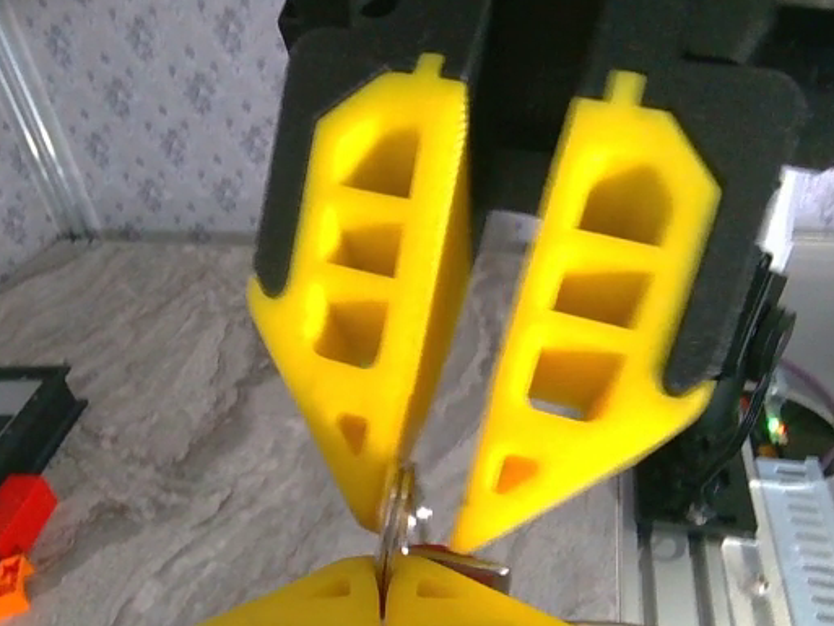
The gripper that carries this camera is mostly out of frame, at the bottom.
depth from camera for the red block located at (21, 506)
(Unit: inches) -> roughly 17.5 inches
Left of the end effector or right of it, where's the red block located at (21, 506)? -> left
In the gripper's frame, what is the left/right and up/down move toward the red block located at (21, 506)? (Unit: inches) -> left: 9.8 inches / down: 8.5 inches
